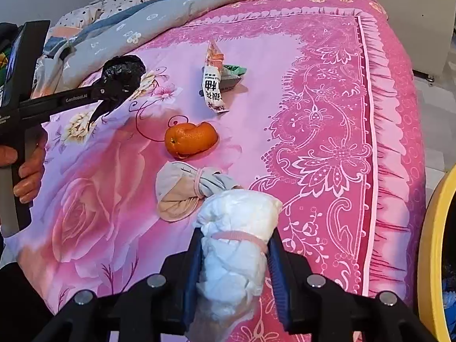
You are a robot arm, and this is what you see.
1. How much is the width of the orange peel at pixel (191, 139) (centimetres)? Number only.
4.1
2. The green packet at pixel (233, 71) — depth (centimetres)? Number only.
36.5
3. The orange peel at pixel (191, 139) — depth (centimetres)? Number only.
28.2
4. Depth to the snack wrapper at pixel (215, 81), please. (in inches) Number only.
12.7
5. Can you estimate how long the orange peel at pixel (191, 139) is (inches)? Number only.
2.6
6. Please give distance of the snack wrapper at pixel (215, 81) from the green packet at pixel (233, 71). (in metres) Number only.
0.060
